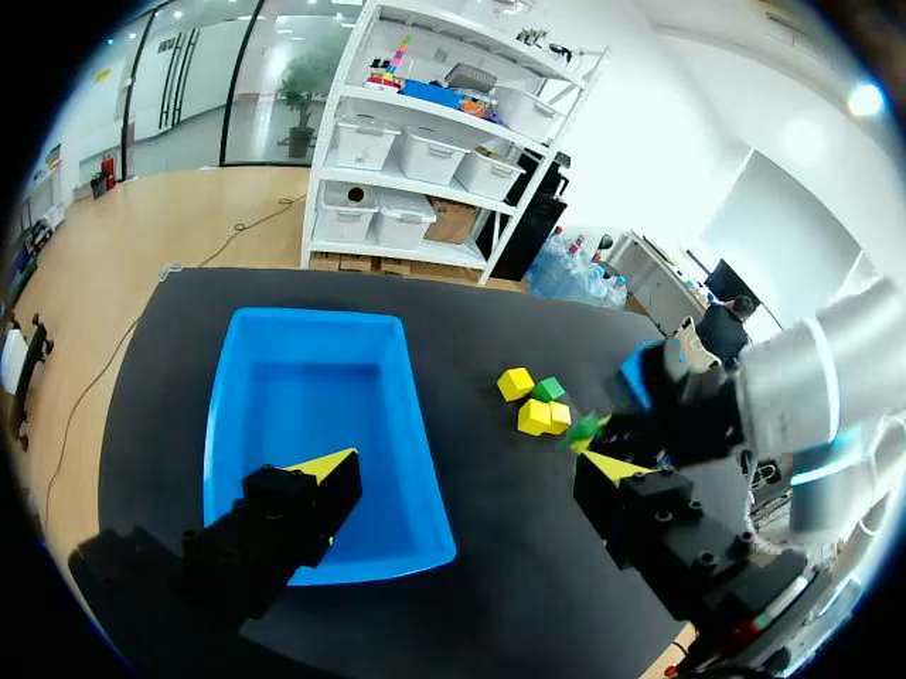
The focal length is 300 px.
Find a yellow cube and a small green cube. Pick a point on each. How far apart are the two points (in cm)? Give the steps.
Yellow cube: pixel (514, 382), depth ≈ 36.4 cm
Small green cube: pixel (548, 389), depth ≈ 37.8 cm
Offset in the image plane ≈ 4.9 cm
Depth offset = 37.8 - 36.4 = 1.4 cm
Straight-line distance = √(offset in the image plane² + depth offset²) = √(4.9² + 1.4²) = 5.1 cm
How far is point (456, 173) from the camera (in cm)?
145.4
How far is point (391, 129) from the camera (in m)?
1.057
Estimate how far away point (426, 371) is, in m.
0.357
